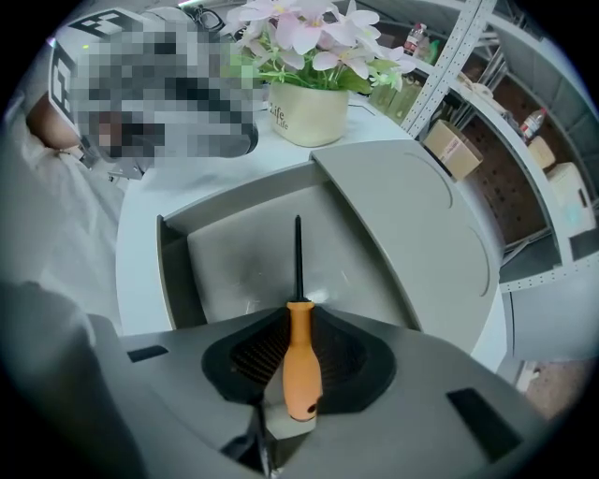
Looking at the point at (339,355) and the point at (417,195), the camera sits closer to the point at (339,355).
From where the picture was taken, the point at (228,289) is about 10.9 centimetres away.
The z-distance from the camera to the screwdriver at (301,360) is 9.6 centimetres.
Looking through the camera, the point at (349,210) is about 14.2 centimetres away.
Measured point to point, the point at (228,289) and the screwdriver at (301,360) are 8.6 centimetres apart.
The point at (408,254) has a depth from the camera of 8.4 centimetres.
